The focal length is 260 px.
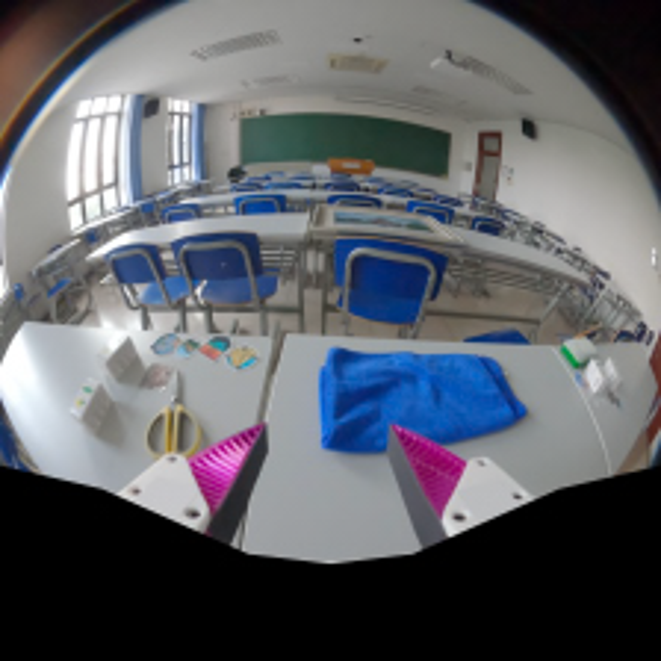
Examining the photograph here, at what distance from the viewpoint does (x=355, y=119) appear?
15.928 feet

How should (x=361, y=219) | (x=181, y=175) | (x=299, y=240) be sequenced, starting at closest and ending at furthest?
(x=299, y=240), (x=361, y=219), (x=181, y=175)

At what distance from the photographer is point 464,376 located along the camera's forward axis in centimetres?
34.8

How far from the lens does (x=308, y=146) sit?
5.280 m

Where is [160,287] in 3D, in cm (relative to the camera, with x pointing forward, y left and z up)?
(94.6, 74.7, 18.4)

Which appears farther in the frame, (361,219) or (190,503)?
(361,219)

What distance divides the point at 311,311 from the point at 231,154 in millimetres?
6093

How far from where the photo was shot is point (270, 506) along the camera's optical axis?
210 mm

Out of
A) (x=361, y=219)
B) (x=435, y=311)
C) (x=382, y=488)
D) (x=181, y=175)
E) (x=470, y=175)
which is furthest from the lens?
(x=470, y=175)

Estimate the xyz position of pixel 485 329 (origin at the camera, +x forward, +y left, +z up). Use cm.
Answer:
(188.3, -129.1, 0.5)

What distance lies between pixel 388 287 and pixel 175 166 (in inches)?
258.72

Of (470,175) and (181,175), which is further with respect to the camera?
(470,175)

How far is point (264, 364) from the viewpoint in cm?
37.7

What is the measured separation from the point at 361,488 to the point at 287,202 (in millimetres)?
1914

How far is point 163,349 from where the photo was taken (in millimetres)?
383

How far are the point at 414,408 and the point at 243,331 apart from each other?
5.070 feet

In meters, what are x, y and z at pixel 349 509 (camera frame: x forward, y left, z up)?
(0.213, -0.019, -0.181)

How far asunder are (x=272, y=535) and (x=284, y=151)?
277.69 inches

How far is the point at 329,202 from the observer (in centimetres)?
158.3

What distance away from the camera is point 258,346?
409 millimetres

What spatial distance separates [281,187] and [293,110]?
15.429 feet

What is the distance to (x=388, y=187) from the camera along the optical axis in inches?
99.37

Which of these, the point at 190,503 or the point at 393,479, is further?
the point at 393,479
